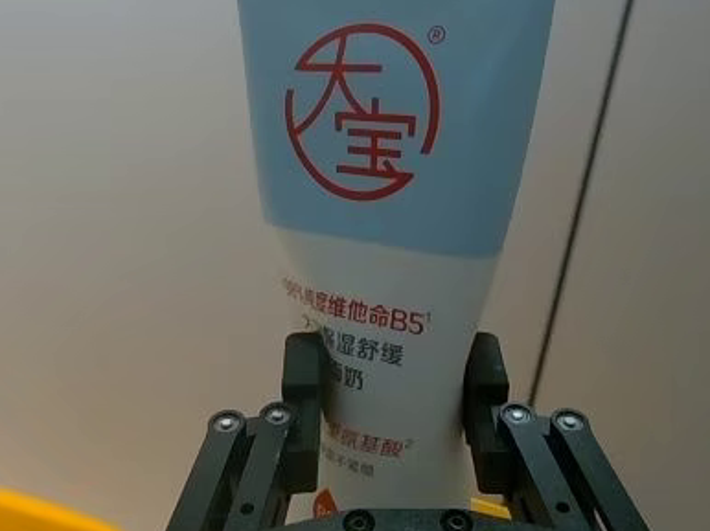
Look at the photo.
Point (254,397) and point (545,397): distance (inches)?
It's about 7.5in.

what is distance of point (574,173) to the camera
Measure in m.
Roughly 0.450m.

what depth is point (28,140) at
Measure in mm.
487mm from the camera.

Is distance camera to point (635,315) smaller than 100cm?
Yes

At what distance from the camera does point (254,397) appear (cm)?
Depth: 49.0cm.

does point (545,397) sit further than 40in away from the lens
No

